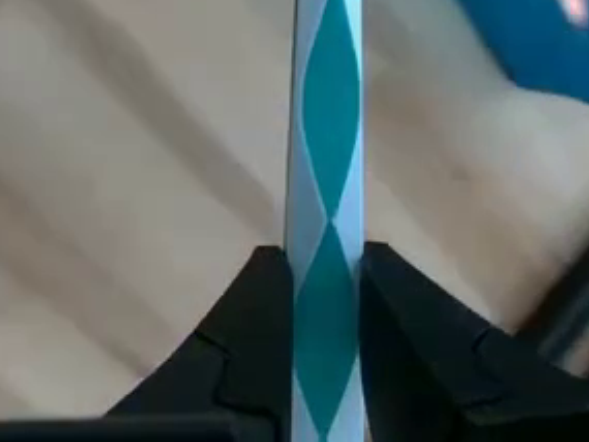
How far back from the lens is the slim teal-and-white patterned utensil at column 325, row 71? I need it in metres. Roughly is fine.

0.10 metres

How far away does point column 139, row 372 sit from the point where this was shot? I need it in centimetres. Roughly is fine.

29 centimetres

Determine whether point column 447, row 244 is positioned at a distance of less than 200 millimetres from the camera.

no

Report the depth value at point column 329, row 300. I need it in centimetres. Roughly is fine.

10 centimetres

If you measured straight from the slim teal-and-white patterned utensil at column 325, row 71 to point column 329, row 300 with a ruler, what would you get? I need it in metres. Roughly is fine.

0.03 metres

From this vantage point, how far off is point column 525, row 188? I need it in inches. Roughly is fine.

14 inches

